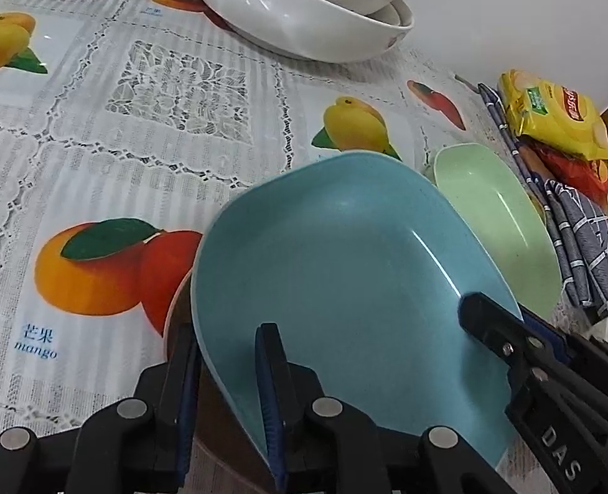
Point [129, 337] has a depth from the camera of 128 millimeters.
In terms of distance to the camera, between point [230, 79] and point [248, 394] the larger belongs to point [230, 79].
The distance between the lens and point [531, 222] is 295 millimeters.
Point [528, 58] appears at a camera distance of 458 millimeters.
Checking point [325, 425] against point [490, 182], the farther from the camera turns out to be point [490, 182].
